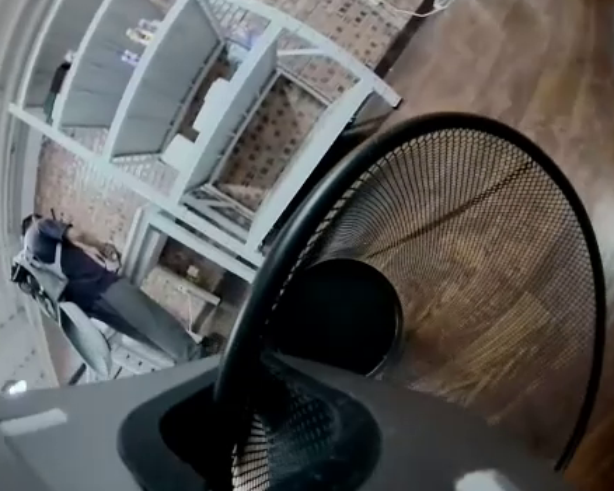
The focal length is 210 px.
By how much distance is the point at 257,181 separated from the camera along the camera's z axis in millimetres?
1424

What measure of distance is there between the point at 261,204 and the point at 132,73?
4.212 ft

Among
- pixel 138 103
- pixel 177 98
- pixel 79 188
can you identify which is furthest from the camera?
pixel 79 188

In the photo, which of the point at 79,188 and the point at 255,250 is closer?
the point at 255,250

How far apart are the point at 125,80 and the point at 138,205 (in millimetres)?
932

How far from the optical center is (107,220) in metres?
1.354

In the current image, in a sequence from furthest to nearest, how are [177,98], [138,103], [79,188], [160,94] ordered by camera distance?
[79,188], [177,98], [160,94], [138,103]

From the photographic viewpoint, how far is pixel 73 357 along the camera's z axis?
77.33 inches

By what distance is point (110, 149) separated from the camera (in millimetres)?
678

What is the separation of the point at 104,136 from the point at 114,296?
1.299m

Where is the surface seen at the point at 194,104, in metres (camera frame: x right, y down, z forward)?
(-0.706, -0.961, 1.154)

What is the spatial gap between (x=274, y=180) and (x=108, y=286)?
1.219m

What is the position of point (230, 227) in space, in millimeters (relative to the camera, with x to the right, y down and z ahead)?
(-539, -129, 1451)

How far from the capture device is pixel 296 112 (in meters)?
1.264

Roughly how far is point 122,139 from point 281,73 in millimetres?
999

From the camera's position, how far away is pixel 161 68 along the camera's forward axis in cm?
70.5

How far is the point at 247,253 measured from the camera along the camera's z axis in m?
0.968

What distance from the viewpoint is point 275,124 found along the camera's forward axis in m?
1.279

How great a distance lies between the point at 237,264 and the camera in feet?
3.518

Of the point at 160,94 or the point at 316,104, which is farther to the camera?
the point at 316,104

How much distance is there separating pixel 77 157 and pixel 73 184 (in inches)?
10.18

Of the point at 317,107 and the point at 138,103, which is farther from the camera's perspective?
the point at 317,107

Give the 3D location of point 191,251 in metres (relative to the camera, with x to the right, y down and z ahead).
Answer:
(-0.934, 0.046, 1.569)
